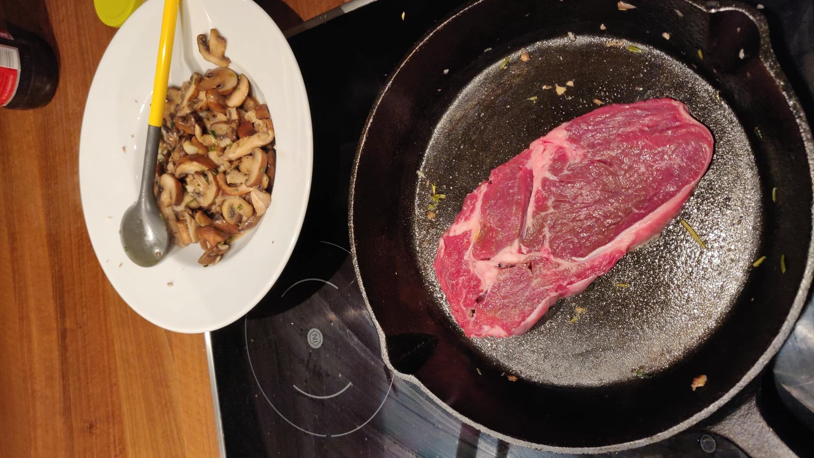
- Wider than 20 centimeters? I mean the raw steak.
= no
- Need to know how long the raw steak is before moving on. In cm, please. Just the number.
= 19.7
- What's the 3D distance the sliced mushroom at column 246, row 145 to the raw steak at column 569, row 211 in cm? Just the number.
= 22.8
- What distance is the sliced mushroom at column 246, row 145 from the camera at in cm? Just the number.
= 38.4
- size check: the sliced mushroom at column 246, row 145 or the cooktop burner circle, which wins?
= cooktop burner circle
